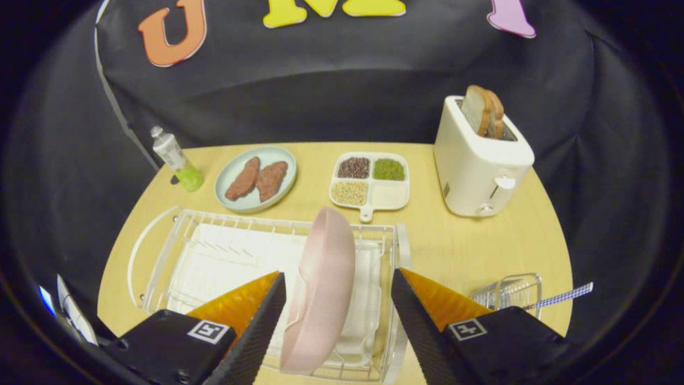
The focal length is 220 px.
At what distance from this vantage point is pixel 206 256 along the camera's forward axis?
1.218 ft

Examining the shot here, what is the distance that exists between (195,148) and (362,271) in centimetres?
75.3

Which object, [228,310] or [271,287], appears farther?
[271,287]

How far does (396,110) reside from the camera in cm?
57.8

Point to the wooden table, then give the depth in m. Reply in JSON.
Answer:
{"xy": [443, 245], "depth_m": 0.362}

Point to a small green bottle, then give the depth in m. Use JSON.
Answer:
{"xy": [177, 159], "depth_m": 0.427}

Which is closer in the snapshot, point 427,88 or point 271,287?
point 271,287

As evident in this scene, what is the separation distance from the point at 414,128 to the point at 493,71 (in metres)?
0.335

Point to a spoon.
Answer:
(566,296)

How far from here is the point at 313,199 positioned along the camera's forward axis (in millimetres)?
465

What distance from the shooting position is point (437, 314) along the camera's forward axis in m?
0.083

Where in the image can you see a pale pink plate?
(320,290)

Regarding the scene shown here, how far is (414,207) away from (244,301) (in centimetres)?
38.5

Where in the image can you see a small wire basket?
(508, 292)

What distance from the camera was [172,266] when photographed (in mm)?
351

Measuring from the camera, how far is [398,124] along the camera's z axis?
0.613 metres

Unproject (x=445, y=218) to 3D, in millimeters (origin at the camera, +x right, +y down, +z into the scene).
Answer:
(204, 60, 401)

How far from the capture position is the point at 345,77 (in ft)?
1.673

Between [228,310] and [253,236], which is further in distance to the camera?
[253,236]

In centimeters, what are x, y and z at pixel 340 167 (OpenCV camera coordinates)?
(-0.4, -6.7, 51.9)

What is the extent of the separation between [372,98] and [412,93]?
4.37 inches

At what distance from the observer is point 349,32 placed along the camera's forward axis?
1.316 feet

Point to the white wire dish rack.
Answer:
[181, 259]
